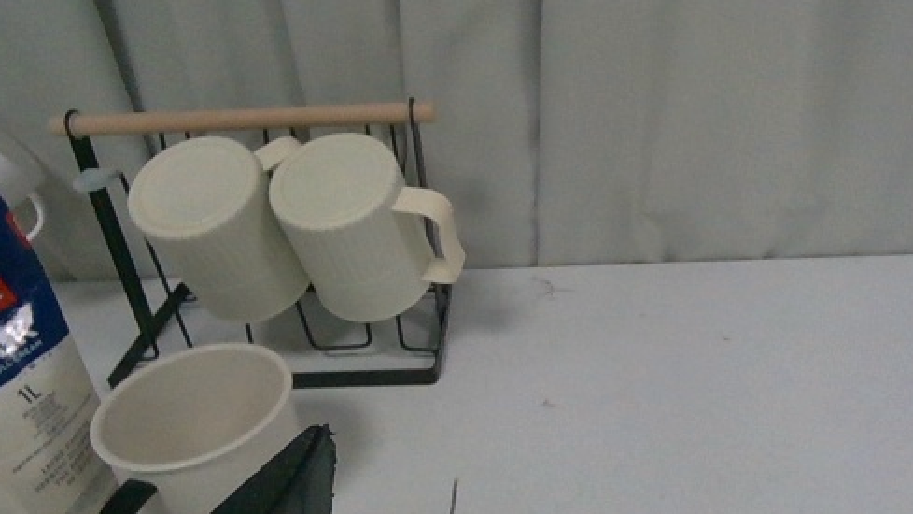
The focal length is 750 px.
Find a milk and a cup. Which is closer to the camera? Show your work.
Milk: pixel (14, 412), depth ≈ 34.2 cm
Cup: pixel (187, 432), depth ≈ 41.6 cm
Compare the depths: 34.2 < 41.6
Closer to the camera: milk
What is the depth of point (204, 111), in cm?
47.4
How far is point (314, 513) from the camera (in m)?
0.092
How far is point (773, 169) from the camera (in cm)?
58.3
